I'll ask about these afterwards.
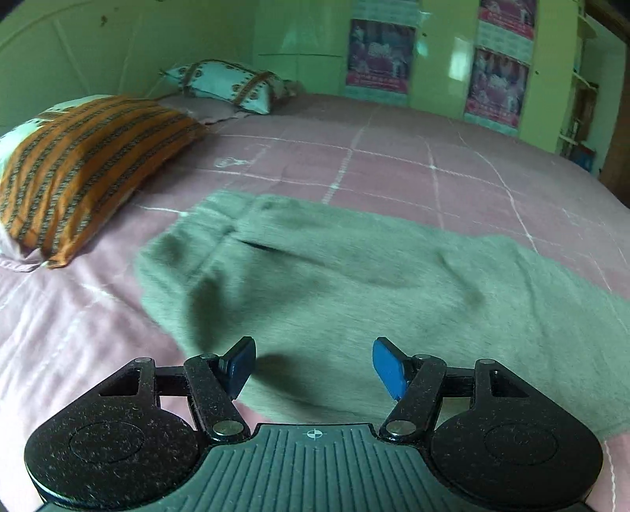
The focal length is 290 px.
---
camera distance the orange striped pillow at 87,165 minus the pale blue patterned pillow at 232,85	-40.9 cm
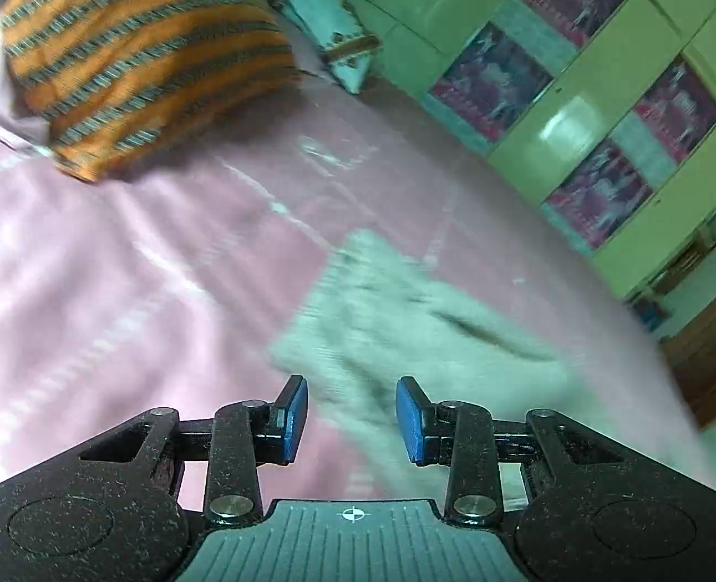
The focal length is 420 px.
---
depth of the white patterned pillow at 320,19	68.5 cm
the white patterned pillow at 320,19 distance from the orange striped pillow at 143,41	59.2 cm
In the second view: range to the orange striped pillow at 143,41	21.8 cm
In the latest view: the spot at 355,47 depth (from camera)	73.2 cm
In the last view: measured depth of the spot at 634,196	165.1 cm
